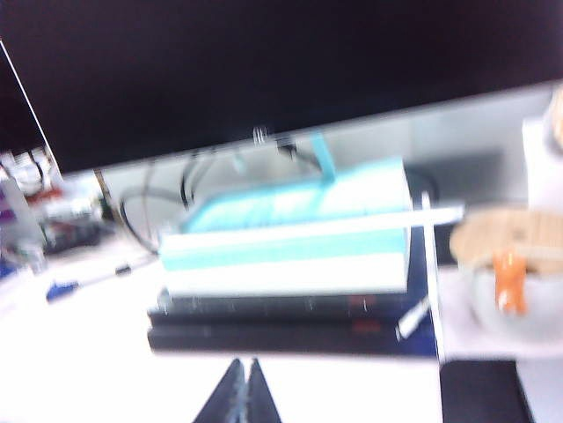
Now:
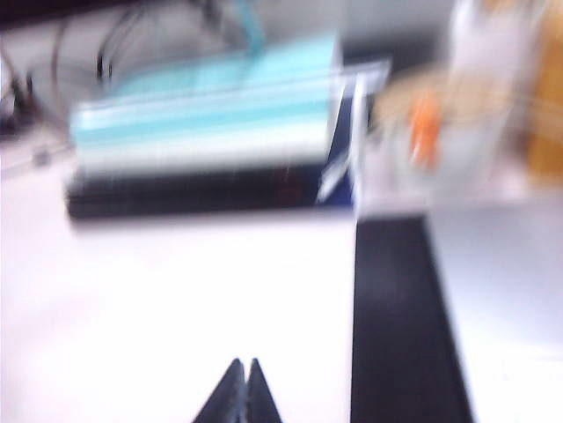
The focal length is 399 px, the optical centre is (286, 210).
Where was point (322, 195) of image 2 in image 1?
[401, 332]
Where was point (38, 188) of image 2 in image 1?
[118, 299]
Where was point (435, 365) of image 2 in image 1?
out of view
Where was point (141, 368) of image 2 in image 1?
out of view
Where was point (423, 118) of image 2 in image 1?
[509, 267]
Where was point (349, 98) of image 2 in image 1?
[420, 227]
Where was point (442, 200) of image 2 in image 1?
[531, 343]
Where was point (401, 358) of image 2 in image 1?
out of view
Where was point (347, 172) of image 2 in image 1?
[426, 310]
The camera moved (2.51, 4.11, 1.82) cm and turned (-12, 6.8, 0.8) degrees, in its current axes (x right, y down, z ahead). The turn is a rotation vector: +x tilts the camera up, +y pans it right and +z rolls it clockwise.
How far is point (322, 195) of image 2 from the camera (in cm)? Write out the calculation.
Same point in image 1: (401, 332)
Lens distortion: small
Corrected for the turn = (401, 332) rotated by (12, -6.8, -0.8) degrees = (349, 242)
Parallax in y = 242 - 195 = 47 px
Pixels from centre = 242 - 210 = 32 px
Depth = (focal length · move down - pixels from centre · move ahead) / parallax = (399 · 4.11 - 32 · 1.82) / 47 = (1639.89 - 58.24) / 47 = 1581.65 / 47 = 33.7 cm
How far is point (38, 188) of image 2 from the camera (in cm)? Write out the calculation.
Same point in image 1: (118, 299)
Lens distortion: small
Corrected for the turn = (118, 299) rotated by (12, -6.8, -0.8) degrees = (65, 219)
Parallax in y = 219 - 188 = 31 px
Pixels from centre = 219 - 210 = 9 px
Depth = (focal length · move down - pixels from centre · move ahead) / parallax = (399 · 4.11 - 9 · 1.82) / 31 = (1639.89 - 16.38) / 31 = 1623.51 / 31 = 52.4 cm
